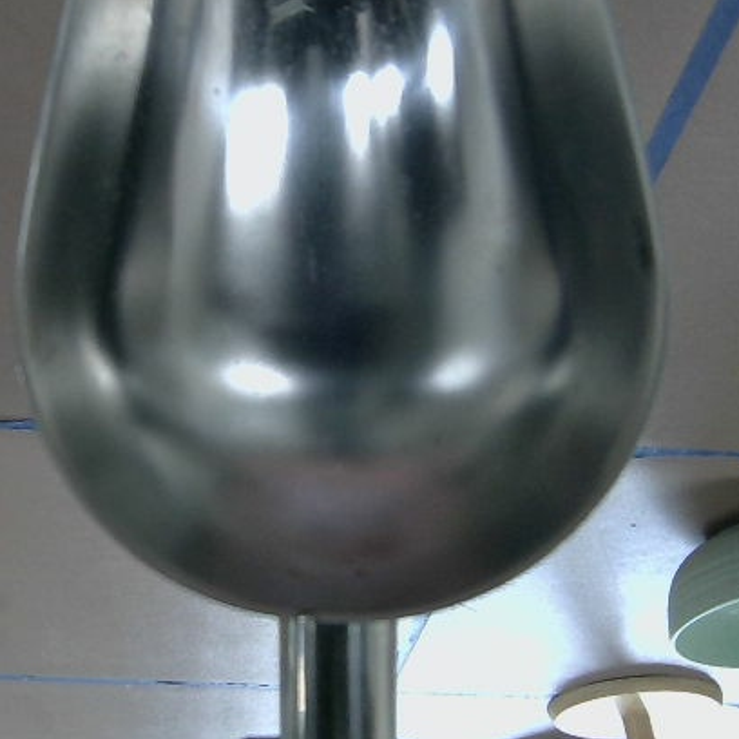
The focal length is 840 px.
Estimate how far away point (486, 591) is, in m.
0.106
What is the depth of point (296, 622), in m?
0.109
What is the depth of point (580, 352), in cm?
10.1
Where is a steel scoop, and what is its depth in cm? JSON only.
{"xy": [341, 328], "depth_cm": 9.2}
